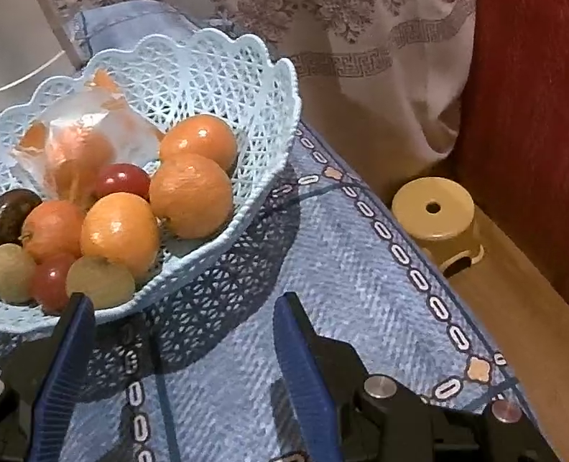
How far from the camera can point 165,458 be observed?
0.470 ft

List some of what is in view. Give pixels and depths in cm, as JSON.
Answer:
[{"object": "blue-clothed bench", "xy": [329, 269], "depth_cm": 19.7}]

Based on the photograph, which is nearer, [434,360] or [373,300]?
[434,360]

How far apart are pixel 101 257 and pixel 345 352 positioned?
114 millimetres

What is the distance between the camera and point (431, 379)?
0.506 feet

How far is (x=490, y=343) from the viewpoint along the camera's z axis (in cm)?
16.7

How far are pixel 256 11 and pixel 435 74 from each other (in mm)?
419

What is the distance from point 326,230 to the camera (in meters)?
0.212

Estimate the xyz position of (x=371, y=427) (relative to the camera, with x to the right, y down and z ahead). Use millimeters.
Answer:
(18, 37, 77)

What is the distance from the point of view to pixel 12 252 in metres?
0.179

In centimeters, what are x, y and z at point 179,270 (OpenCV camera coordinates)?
(-3.3, 1.3, 13.8)

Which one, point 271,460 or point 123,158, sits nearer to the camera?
point 271,460

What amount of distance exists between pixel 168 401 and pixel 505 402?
125mm

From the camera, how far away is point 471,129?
1.003 meters

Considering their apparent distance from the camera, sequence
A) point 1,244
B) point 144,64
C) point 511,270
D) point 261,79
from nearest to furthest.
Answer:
point 1,244 < point 261,79 < point 144,64 < point 511,270

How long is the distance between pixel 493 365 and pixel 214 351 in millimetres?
114

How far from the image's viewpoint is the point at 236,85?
9.87 inches

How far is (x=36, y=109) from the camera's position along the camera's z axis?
0.859 feet
